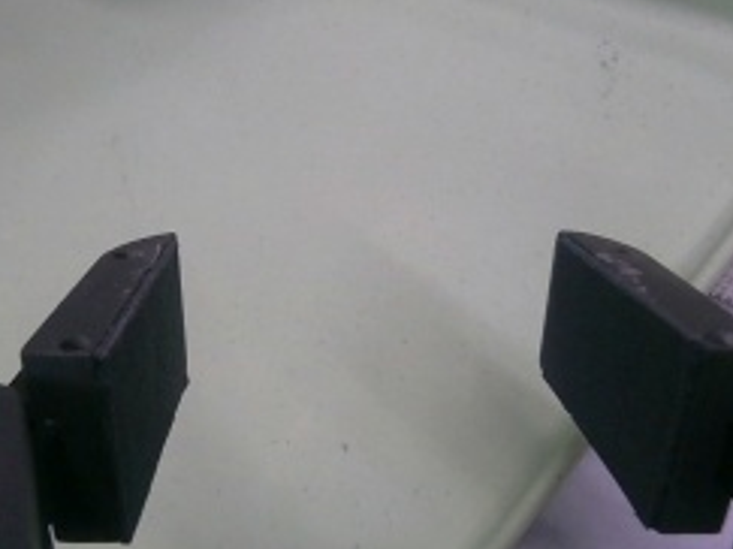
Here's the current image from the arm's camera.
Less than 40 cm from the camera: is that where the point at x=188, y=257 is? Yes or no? Yes.
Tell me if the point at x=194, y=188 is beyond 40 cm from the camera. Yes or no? No.
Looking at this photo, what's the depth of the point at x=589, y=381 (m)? 0.094 m.
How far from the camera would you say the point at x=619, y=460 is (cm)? 8.8 cm.
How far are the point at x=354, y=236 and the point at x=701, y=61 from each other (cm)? 9.3 cm.
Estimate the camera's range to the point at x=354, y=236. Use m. 0.166 m.
